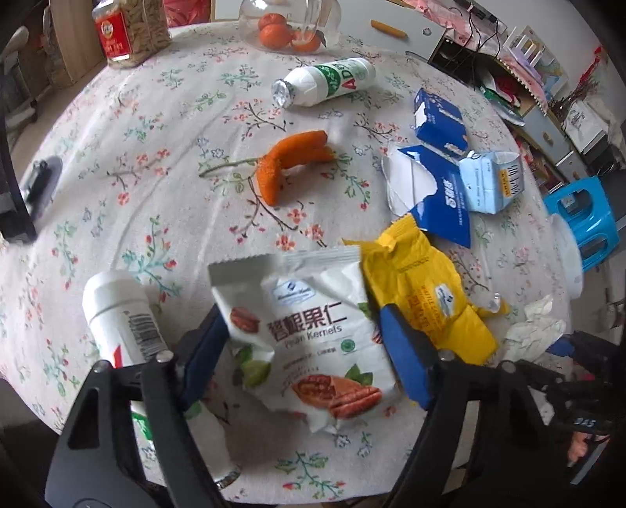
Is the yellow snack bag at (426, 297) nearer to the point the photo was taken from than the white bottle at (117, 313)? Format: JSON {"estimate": false}
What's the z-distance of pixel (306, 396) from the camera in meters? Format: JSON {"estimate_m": 0.10}
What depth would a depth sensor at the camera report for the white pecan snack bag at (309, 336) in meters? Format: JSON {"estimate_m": 0.10}
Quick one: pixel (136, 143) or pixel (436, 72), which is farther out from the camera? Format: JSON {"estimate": "pixel (436, 72)"}
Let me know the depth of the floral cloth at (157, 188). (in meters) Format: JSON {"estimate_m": 0.14}
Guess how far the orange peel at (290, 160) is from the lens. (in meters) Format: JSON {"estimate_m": 0.14}
